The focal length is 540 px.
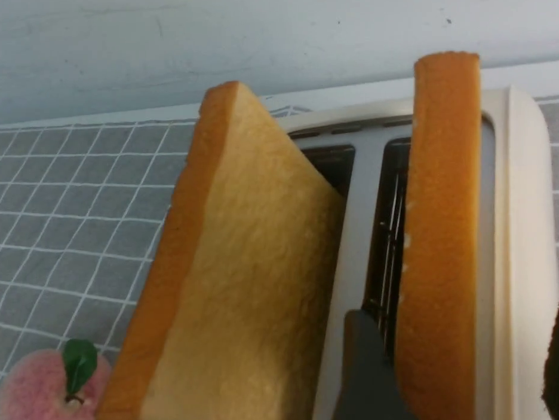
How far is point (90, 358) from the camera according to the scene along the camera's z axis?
367mm

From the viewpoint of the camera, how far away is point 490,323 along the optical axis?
16.3 cm

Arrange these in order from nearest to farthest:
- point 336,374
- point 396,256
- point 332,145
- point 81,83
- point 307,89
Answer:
point 336,374, point 396,256, point 332,145, point 307,89, point 81,83

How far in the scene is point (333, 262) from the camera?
21.9 centimetres

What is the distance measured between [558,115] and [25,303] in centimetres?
47.2

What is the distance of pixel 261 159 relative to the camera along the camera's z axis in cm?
19.3

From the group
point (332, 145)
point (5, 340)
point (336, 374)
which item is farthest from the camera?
point (5, 340)

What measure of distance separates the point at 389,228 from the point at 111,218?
14.64 inches

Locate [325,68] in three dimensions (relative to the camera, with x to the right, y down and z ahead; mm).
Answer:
(43, -133, 517)

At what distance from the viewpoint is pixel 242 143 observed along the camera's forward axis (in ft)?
0.612

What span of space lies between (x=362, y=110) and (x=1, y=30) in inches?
21.35

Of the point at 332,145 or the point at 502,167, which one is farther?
the point at 332,145

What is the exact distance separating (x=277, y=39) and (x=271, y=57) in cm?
2.4

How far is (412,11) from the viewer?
44.4 cm

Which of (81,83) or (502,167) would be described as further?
(81,83)

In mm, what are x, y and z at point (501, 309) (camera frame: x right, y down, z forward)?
(66, 29, 165)

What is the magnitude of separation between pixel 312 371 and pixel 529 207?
0.093 metres

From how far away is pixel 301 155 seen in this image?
21.8cm

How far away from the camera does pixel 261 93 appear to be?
570 mm

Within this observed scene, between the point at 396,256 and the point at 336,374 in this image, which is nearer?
the point at 336,374

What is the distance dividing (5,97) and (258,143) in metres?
0.656

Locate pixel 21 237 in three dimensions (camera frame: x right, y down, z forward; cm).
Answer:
(-27.2, 2.9, 55.9)

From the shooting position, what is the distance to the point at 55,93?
68.1 centimetres
